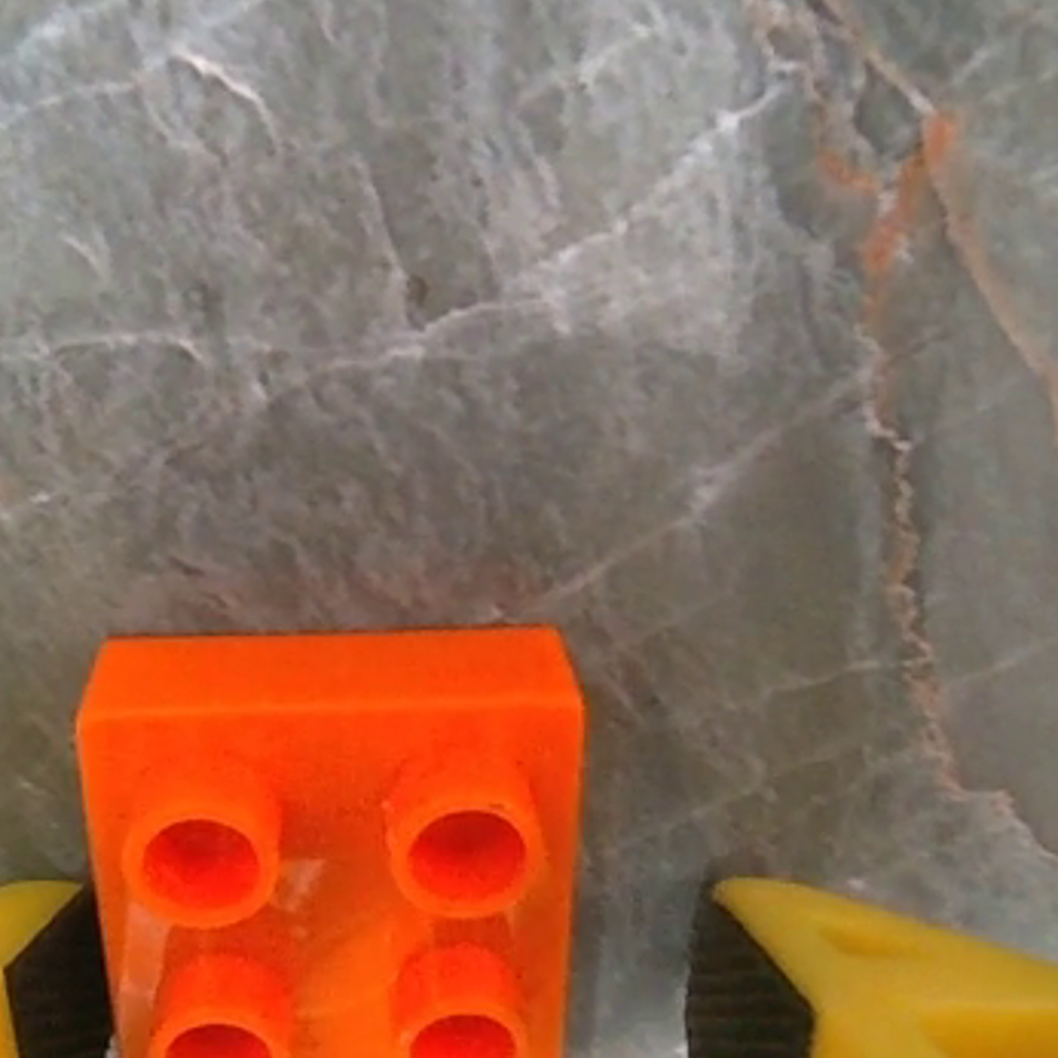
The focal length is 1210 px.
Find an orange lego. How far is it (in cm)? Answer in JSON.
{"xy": [337, 817], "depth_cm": 7.5}
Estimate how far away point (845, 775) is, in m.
0.089
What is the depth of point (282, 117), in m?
0.070
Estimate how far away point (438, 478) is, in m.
0.078
